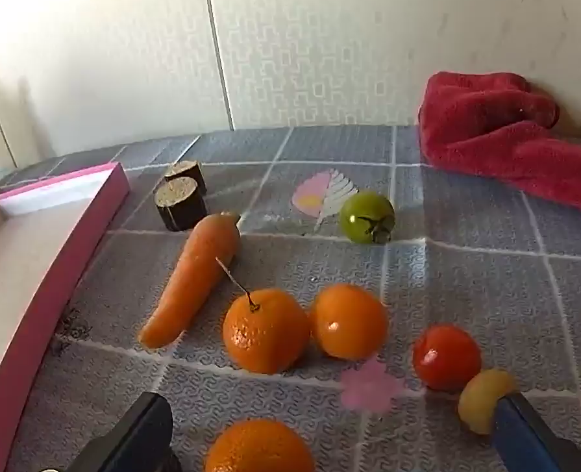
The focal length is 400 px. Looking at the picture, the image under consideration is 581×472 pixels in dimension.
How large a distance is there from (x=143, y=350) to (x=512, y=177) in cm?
27.3

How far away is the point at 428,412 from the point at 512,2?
363mm

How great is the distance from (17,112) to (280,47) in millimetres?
401

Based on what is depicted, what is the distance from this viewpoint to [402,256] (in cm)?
23.2

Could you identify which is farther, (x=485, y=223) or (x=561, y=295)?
(x=485, y=223)

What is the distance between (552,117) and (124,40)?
43.8 centimetres

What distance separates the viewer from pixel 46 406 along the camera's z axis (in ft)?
0.585

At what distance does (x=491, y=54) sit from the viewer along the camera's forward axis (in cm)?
32.7

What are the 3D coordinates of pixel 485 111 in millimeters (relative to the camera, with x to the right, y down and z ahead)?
(148, -101, 273)

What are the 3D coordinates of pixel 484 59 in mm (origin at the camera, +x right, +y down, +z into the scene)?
(184, -179, 331)

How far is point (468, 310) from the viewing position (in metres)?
0.192

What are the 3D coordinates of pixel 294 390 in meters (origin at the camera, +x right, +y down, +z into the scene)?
(0.001, 0.070, 0.172)

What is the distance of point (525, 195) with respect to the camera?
10.55 inches

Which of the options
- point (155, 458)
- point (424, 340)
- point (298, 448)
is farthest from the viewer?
point (424, 340)

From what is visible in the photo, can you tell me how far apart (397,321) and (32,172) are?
51.1 centimetres

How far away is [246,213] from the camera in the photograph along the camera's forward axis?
0.292 metres

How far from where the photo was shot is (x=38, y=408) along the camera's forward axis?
0.583 feet

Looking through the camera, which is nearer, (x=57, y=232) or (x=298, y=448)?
(x=298, y=448)

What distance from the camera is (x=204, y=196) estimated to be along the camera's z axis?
1.060 feet

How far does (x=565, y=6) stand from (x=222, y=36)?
0.345 meters

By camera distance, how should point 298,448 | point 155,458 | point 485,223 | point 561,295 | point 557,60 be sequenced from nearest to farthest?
point 155,458 < point 298,448 < point 561,295 < point 485,223 < point 557,60

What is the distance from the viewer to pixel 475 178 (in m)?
0.293

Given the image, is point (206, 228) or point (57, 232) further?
point (57, 232)
